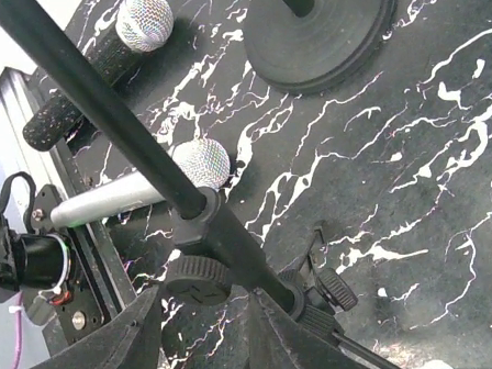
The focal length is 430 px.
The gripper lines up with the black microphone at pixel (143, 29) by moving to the left.
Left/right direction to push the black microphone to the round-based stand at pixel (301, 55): right.
